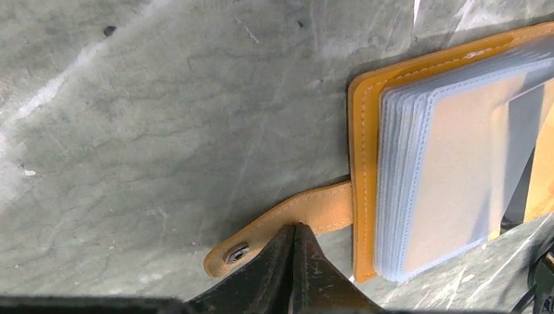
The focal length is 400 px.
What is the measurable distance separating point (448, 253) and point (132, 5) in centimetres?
14.9

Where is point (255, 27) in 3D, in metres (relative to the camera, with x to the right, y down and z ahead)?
(-0.005, -0.032, 0.102)

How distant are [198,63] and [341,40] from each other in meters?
0.039

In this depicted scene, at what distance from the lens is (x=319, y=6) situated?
10.4cm

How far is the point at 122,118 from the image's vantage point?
0.344ft

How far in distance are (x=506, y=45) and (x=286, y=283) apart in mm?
103

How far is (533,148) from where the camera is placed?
14.3 cm

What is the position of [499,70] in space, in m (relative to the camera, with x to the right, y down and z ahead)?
(0.068, -0.027, 0.119)

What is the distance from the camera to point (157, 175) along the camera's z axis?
0.118 m

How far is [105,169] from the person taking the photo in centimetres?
11.2

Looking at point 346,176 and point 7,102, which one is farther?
point 346,176

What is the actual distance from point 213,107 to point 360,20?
0.046 m

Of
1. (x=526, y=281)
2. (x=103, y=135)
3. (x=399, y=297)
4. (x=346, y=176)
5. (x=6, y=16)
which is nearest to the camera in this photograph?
(x=6, y=16)

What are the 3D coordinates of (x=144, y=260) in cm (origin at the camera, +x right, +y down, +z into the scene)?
(-4.4, 3.5, 13.6)

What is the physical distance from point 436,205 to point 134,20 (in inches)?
4.46

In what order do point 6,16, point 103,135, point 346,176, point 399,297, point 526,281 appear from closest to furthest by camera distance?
1. point 6,16
2. point 103,135
3. point 346,176
4. point 399,297
5. point 526,281

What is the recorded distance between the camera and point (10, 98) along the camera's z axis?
94mm

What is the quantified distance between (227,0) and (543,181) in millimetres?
144

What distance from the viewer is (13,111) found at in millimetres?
96

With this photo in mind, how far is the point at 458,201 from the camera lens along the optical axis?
0.479 feet

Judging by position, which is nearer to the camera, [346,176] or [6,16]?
[6,16]

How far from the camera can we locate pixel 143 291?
0.475 ft

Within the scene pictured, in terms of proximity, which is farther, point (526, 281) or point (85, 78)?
point (526, 281)
